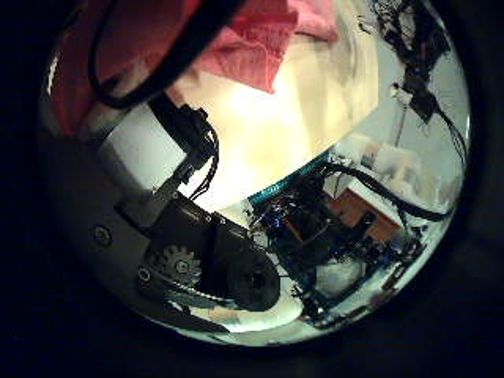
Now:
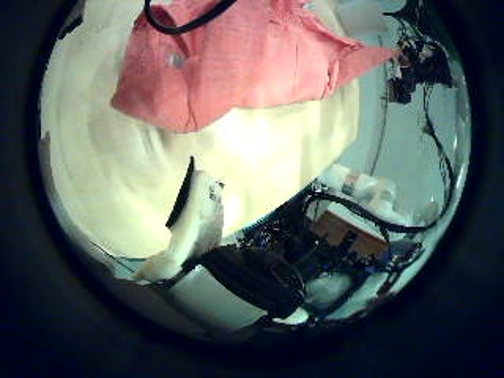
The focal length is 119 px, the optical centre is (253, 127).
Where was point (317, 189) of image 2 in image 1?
[334, 161]
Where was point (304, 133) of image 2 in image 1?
[311, 85]
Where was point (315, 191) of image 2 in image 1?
[332, 163]
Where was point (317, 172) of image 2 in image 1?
[332, 136]
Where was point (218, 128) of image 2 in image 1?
[199, 76]
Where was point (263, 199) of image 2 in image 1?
[267, 163]
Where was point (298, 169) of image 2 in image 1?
[310, 129]
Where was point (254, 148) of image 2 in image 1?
[245, 98]
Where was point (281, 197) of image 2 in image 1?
[289, 163]
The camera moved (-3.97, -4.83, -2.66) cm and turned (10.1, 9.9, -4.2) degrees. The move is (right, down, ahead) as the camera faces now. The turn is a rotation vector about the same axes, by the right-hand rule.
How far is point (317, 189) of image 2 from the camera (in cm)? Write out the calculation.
In image 1: (334, 161)
Lens distortion: too large to triangulate
Depth by eye ≈ 43.5 cm
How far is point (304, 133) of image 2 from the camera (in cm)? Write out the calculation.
In image 1: (311, 85)
Lens distortion: too large to triangulate
Depth by eye ≈ 26.3 cm
